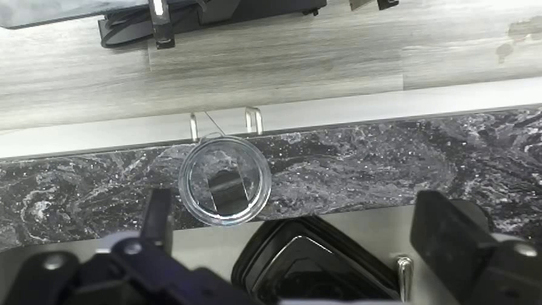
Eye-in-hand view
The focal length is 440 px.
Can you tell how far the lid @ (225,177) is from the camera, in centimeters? 42.9 centimeters
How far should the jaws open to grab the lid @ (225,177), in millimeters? 88 millimeters
